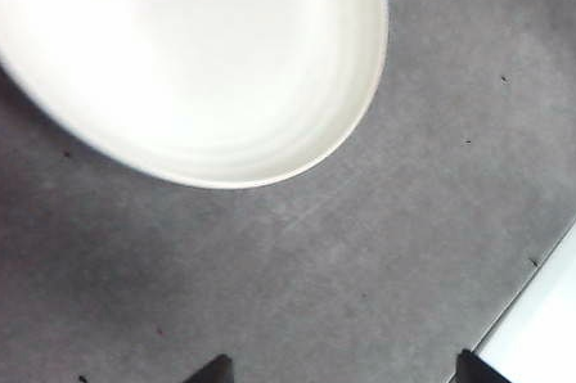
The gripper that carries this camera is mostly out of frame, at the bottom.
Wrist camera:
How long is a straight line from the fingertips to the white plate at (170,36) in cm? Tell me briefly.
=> Around 26.5 cm, I'd say.
